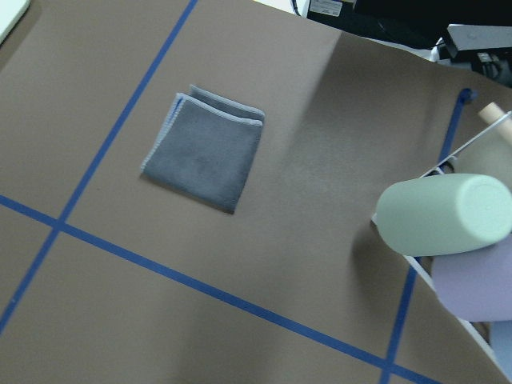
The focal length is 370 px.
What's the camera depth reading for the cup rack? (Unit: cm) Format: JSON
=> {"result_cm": 34.8}
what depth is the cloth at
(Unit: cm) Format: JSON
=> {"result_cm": 45.7}
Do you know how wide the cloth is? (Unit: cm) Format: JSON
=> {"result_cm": 12.8}
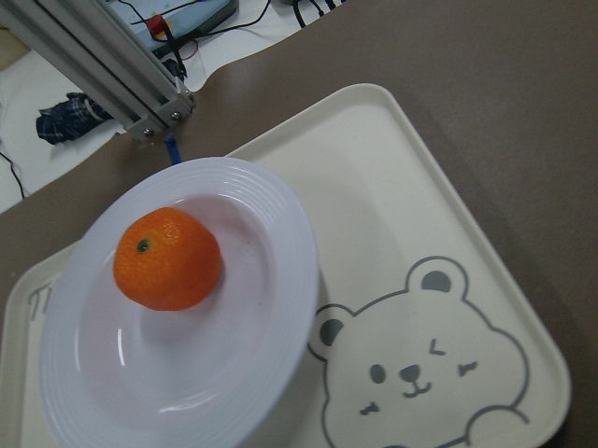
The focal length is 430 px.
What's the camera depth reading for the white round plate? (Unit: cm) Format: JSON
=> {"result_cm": 28.8}
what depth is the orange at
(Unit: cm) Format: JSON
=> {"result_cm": 26.4}
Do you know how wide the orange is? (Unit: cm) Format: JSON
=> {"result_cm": 6.7}
